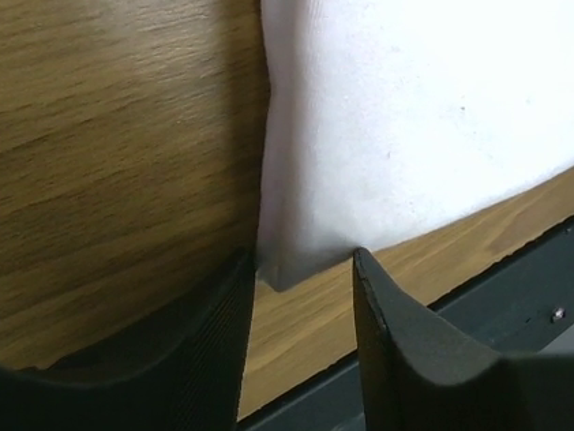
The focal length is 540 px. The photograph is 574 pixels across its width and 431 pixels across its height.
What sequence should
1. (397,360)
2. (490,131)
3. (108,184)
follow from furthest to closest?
1. (490,131)
2. (108,184)
3. (397,360)

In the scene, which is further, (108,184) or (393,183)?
(393,183)

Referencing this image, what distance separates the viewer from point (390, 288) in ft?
0.360

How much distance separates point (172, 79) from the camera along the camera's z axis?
11.1cm

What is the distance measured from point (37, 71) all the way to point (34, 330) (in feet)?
0.200

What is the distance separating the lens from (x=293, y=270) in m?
0.144

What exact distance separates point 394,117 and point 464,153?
0.124 feet

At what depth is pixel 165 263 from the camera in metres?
0.137

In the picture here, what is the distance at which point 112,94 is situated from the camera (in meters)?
0.106

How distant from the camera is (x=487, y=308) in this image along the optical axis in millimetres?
277

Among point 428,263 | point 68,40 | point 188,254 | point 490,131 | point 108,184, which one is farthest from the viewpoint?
point 428,263

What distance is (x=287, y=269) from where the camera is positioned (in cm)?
14.4

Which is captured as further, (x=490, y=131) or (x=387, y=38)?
(x=490, y=131)

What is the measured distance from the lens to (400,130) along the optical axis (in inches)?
5.41

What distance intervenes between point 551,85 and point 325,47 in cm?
9.8

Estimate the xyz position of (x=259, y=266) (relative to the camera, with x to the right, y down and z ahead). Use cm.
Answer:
(-0.7, 1.4, 14.9)

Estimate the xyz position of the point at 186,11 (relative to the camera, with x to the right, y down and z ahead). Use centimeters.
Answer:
(-2.0, -4.0, 10.4)

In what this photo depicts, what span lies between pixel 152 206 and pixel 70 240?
19mm

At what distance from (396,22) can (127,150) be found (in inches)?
2.61

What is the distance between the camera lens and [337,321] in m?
0.201

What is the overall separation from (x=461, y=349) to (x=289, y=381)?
0.136 m

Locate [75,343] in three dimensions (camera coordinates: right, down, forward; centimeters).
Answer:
(-5.1, 3.1, 13.5)

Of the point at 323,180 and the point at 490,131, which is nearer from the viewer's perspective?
the point at 323,180
